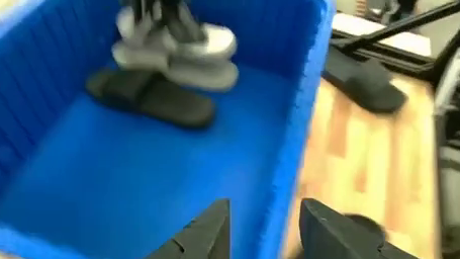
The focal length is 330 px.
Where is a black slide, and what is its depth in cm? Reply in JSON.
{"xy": [136, 91], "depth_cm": 59.8}
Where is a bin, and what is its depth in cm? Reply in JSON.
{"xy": [63, 180], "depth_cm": 54.5}
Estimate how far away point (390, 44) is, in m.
0.83
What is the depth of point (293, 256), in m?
0.51
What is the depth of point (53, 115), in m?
0.57
